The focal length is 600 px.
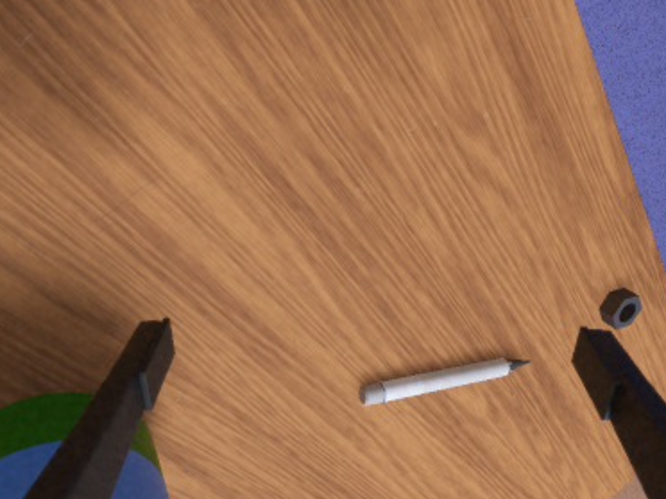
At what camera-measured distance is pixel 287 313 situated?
245 mm

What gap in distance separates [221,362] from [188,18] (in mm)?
128

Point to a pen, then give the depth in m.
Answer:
(437, 380), 0.289 m

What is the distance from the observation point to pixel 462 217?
10.42 inches

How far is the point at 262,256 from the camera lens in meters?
0.230

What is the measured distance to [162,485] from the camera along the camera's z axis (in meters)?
0.203

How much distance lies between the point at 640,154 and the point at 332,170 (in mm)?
1673

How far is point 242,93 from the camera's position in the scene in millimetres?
202

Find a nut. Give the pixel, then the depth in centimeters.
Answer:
(620, 308), 32.5 centimeters

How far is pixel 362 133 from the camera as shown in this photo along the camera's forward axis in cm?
22.7

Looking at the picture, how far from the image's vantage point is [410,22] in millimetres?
218

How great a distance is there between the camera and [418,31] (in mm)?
221

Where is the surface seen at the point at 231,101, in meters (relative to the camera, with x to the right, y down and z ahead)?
(-0.034, -0.049, 0.202)

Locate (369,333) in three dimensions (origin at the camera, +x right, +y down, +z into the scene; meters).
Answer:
(0.016, 0.038, 0.269)
